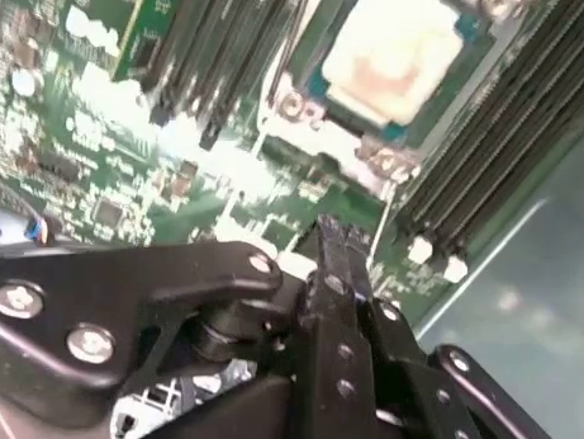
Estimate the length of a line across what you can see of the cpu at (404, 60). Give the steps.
Actual size ≈ 4.3 cm
Endpoints: (344, 23), (440, 82)
Size in pixels = √((440 - 344)² + (82 - 23)²) = 113 px
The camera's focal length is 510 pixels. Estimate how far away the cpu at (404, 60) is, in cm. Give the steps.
Distance = focal length × actual size / size in pixels = 510 × 4.3 / 113 = 19.4 cm
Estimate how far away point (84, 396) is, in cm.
6.5
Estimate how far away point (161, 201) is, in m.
0.230
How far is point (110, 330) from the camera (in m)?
0.073
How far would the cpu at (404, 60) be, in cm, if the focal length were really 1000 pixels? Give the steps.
Distance = focal length × actual size / size in pixels = 1000 × 4.3 / 113 = 38.1 cm
